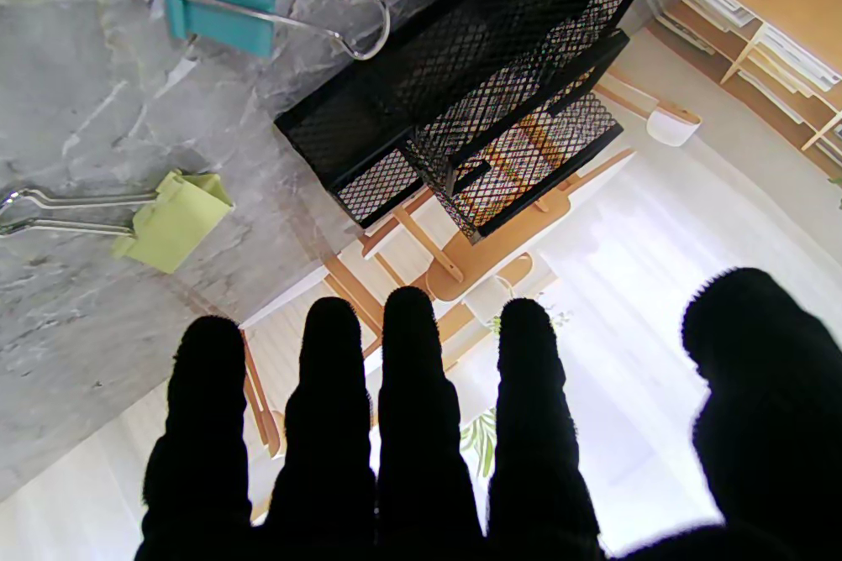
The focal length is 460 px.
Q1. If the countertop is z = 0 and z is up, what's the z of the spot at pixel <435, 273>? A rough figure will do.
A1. Its height is 9 cm.

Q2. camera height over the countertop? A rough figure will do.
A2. The camera is at 11 cm.

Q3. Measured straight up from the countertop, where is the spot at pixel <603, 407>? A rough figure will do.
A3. Its height is 28 cm.

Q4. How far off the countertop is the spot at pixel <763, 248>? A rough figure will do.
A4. It's 27 cm up.

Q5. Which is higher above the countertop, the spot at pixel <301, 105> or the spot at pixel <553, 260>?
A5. It's the spot at pixel <553, 260>.

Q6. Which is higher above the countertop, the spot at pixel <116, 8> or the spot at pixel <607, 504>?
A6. The spot at pixel <607, 504> is higher.

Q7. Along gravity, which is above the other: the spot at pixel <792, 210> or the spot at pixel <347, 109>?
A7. It's the spot at pixel <792, 210>.

